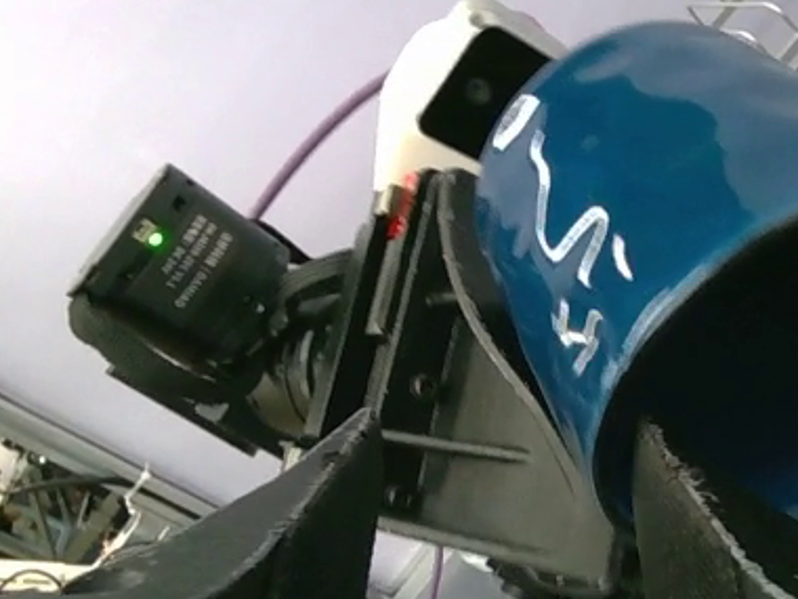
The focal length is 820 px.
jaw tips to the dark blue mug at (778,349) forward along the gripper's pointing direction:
4.3 centimetres
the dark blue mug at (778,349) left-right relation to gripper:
right
